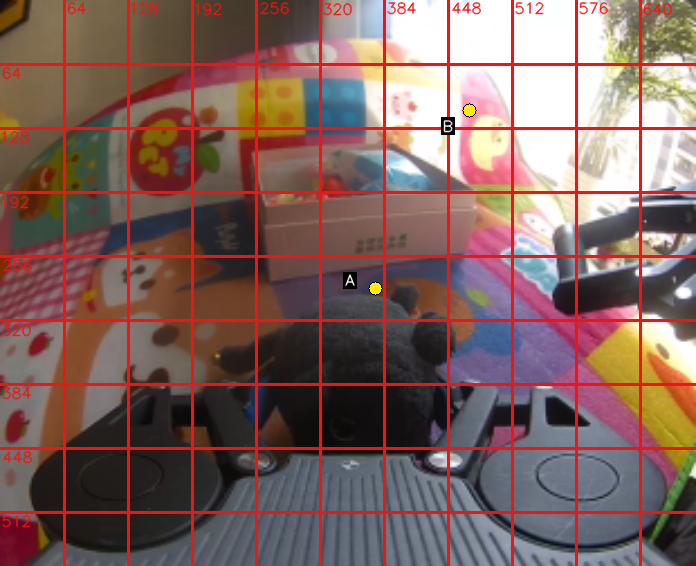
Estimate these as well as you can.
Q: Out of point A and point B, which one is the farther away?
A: Point B.
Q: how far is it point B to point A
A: Around 478 millimeters.
